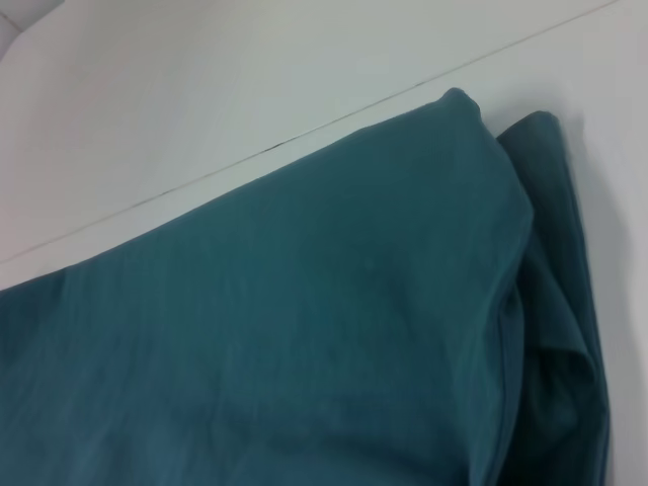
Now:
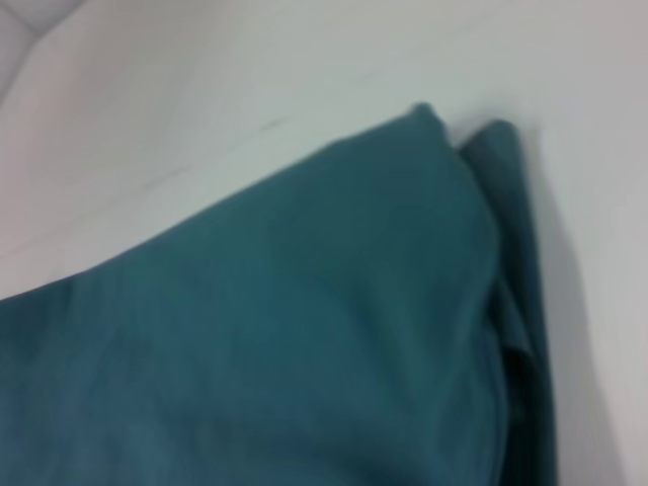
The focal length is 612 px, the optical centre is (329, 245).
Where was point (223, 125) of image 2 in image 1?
[213, 140]
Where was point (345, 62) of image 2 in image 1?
[349, 78]
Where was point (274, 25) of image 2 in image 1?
[268, 32]
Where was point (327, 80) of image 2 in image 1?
[329, 97]
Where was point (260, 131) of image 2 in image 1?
[255, 150]
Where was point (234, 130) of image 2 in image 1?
[225, 146]
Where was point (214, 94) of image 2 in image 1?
[202, 105]
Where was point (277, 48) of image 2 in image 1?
[272, 57]
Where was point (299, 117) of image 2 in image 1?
[298, 137]
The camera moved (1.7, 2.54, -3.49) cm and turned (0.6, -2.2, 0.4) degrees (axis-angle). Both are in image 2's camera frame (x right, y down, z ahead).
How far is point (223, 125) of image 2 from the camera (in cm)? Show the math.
In image 1: (213, 140)
Lens distortion: small
Without the rotation = (213, 140) rotated by (-0.6, 2.2, -0.4) degrees = (237, 148)
Shift in y = 148 − 125 = 23 px
Pixels from centre = 148 − 245 = -97 px
Depth = (focal length × move down − pixels from centre × move ahead) ÷ shift = (612 × 2.54 − (-97) × (-3.49)) ÷ 23 = (1554.48 − 338.53) ÷ 23 = 1215.95 ÷ 23 = 52.9 cm
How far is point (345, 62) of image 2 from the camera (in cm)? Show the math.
In image 1: (349, 78)
Lens distortion: small
Without the rotation = (349, 78) rotated by (-0.6, 2.2, -0.4) degrees = (371, 84)
Shift in x = 371 − 345 = 26 px
Pixels from centre = 371 − 329 = 42 px
Depth = (focal length × move right − pixels from centre × move ahead) ÷ shift = (612 × 1.7 − 42 × (-3.49)) ÷ 26 = (1040.4 − (-146.58)) ÷ 26 = 1186.98 ÷ 26 = 45.7 cm
